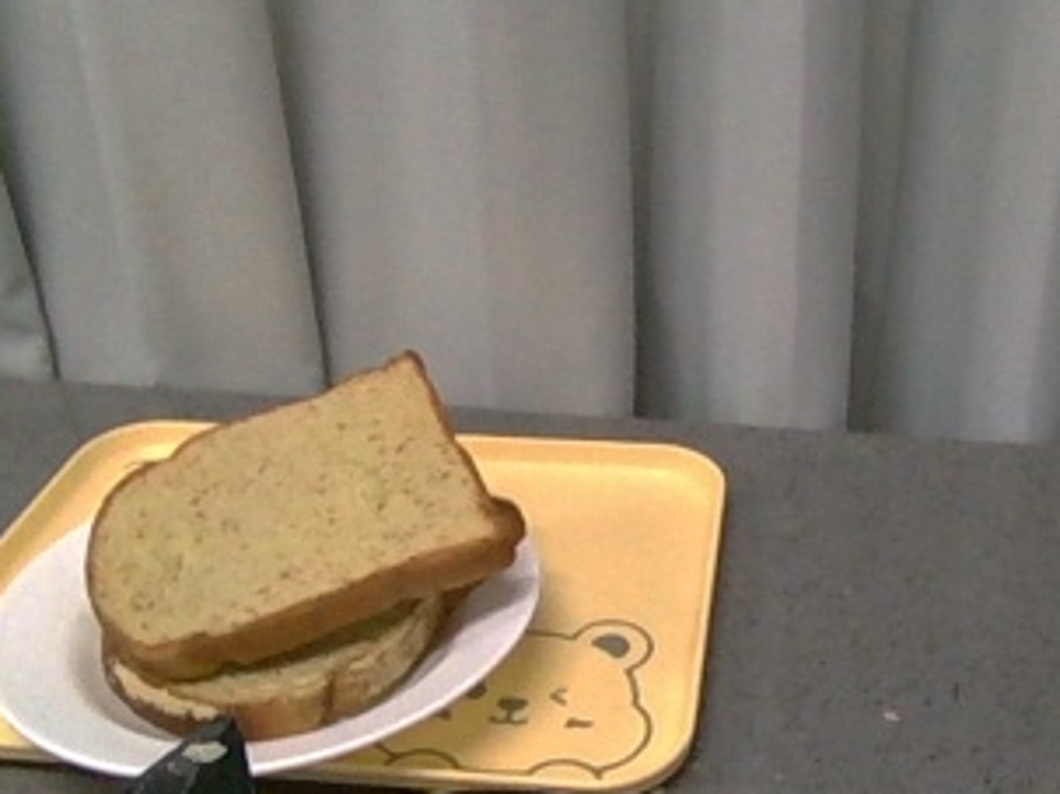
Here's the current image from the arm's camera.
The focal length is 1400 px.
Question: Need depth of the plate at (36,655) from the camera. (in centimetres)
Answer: 51.3 cm

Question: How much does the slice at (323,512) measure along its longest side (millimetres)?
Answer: 138 mm

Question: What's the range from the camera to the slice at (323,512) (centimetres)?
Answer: 49.3 cm

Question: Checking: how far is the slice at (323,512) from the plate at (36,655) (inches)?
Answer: 5.0 in

